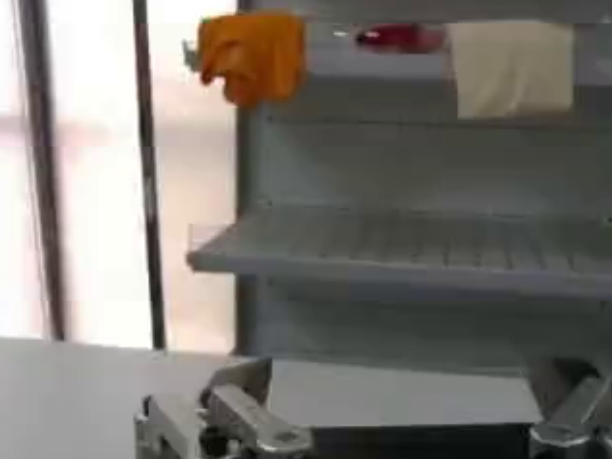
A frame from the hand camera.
The spot at pixel (0, 176) is at a depth of 6.8 feet.
From the lens, the spot at pixel (466, 263) is about 3.8 feet away.
The extra depth of the spot at pixel (83, 311) over the spot at pixel (224, 126) is 1.0 feet.
The 3D distance between the spot at pixel (356, 400) and the spot at pixel (83, 311) comes to 5.6 feet.
From the lens, the spot at pixel (356, 400) is about 1.8 feet away.
The z-distance from the camera to the spot at pixel (33, 421) is 1.8 feet.
